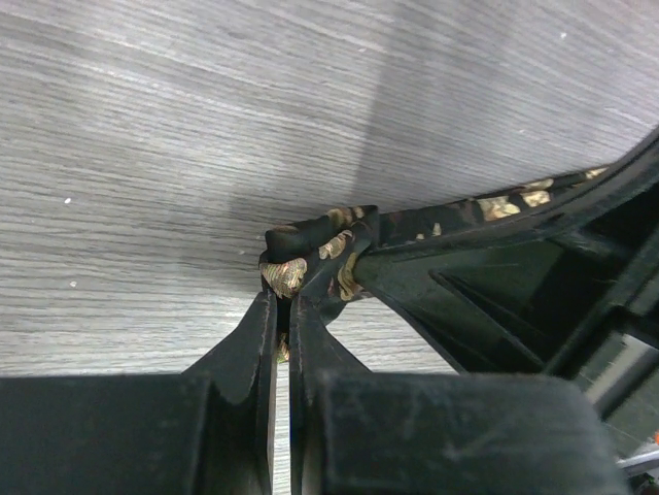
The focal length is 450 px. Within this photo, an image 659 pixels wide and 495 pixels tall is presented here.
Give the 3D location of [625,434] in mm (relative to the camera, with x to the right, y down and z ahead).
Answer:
(80, 51, 127)

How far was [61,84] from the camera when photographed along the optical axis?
0.13m

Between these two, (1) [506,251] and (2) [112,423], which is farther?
(1) [506,251]

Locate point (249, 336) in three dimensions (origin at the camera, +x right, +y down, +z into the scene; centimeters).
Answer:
(-1.8, 2.0, 10.0)

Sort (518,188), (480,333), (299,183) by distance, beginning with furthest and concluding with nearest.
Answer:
1. (518,188)
2. (299,183)
3. (480,333)

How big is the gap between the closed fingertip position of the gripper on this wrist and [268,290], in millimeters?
8

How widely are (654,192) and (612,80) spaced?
19.8cm

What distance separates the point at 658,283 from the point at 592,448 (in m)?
0.11

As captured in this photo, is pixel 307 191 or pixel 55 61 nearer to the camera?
pixel 55 61

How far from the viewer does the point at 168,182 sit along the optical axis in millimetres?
159

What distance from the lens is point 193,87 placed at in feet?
0.51

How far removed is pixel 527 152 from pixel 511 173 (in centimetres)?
1.6

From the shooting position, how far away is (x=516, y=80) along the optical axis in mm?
237

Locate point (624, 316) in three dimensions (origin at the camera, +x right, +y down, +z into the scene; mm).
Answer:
(79, 18, 126)

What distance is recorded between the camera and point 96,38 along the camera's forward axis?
0.13 meters

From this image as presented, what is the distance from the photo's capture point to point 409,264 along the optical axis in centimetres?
16.9

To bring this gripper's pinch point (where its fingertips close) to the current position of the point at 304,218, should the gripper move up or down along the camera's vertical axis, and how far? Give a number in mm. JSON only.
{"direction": "up", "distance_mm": 31}

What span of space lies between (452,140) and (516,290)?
99 mm

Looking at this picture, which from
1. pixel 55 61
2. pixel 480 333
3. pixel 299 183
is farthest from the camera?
pixel 299 183

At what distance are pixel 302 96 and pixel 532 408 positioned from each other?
16.3 cm

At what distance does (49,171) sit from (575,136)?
27.6 cm

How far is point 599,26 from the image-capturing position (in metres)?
0.26

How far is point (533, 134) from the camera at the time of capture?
256mm

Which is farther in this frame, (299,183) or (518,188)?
(518,188)

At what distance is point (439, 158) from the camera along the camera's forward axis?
0.737 ft

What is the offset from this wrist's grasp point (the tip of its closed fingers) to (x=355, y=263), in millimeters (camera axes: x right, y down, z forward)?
(27, -12, 32)

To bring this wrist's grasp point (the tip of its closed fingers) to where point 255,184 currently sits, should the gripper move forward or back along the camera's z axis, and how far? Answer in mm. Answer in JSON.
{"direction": "forward", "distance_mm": 29}
